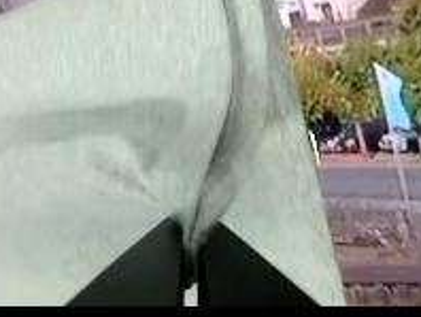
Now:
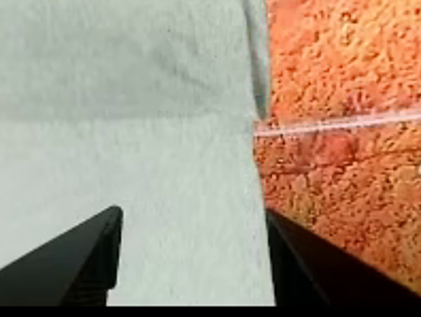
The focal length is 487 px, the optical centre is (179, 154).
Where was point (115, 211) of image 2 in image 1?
on the gripper
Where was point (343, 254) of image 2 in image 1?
on the gripper
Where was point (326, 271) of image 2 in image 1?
on the gripper
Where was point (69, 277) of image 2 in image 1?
on the gripper
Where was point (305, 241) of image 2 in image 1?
on the gripper
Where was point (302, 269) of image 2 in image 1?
on the gripper
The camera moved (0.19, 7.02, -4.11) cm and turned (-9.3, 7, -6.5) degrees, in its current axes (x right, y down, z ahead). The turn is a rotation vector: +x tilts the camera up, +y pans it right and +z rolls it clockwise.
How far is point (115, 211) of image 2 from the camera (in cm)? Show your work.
Match in image 1: it moves with the camera, so can't triangulate
Depth ≈ 18.8 cm
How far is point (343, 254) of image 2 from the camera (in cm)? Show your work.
Match in image 1: it moves with the camera, so can't triangulate
Depth ≈ 14.9 cm
